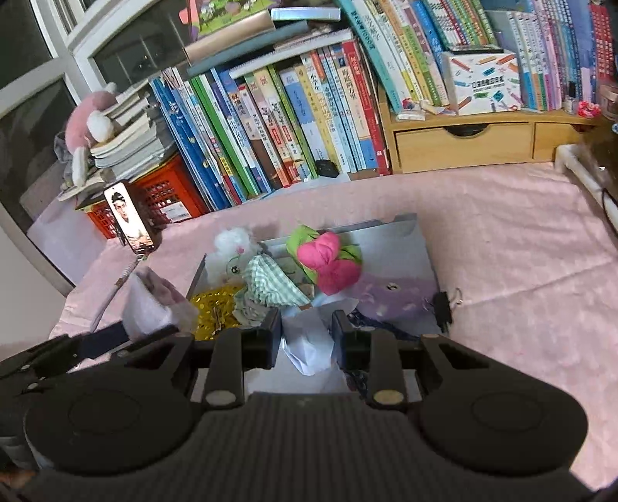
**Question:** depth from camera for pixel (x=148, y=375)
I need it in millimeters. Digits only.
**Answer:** 60

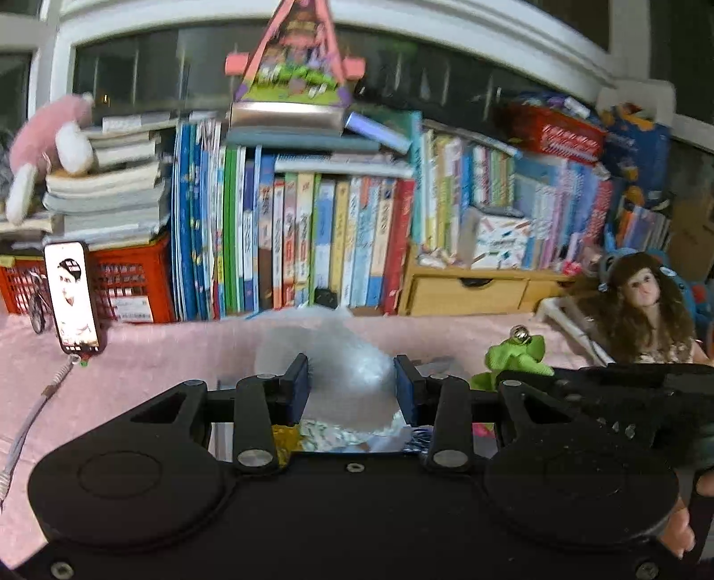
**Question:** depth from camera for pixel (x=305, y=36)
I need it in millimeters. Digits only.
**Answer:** 404

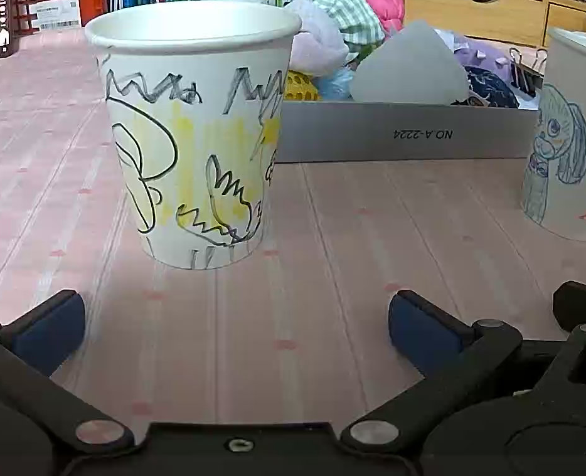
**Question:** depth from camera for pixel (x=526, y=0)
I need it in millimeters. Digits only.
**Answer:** 544

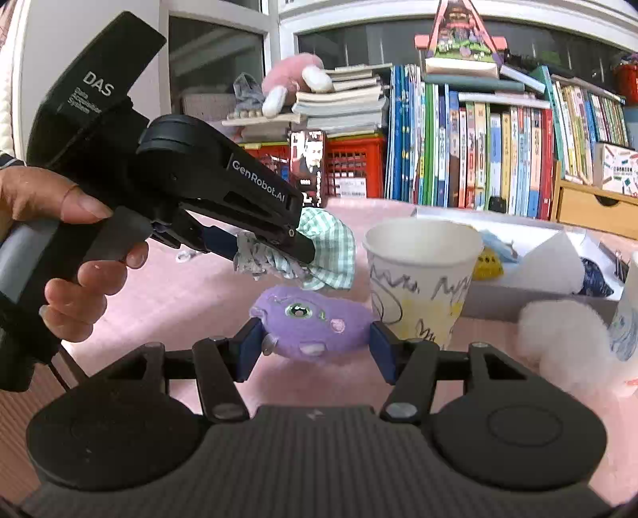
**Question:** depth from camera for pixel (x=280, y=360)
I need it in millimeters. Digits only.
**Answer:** 200

